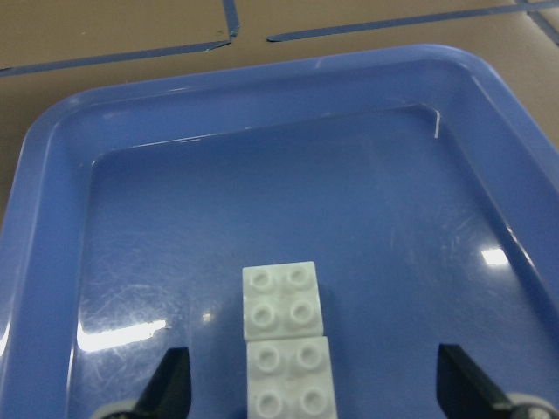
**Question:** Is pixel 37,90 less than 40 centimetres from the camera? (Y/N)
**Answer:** Y

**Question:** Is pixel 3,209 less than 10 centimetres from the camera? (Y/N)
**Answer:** N

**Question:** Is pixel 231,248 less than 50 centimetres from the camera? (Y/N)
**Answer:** Y

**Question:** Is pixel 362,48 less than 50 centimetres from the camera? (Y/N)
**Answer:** Y

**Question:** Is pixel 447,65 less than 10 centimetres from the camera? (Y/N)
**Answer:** N

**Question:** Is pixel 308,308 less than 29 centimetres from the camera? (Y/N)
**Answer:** Y

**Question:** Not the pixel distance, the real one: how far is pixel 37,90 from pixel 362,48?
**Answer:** 23.9 centimetres

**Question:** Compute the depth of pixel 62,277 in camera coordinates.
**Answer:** 19.5 centimetres

